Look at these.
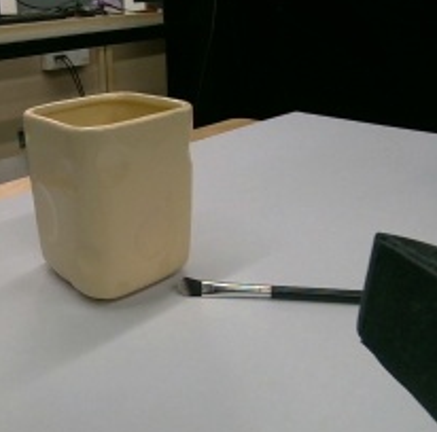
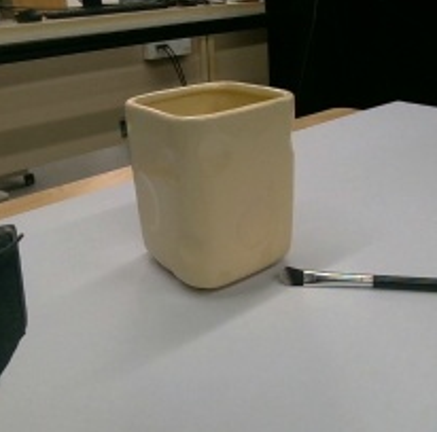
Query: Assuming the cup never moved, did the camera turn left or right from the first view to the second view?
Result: Left
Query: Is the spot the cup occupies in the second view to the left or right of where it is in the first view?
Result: Right
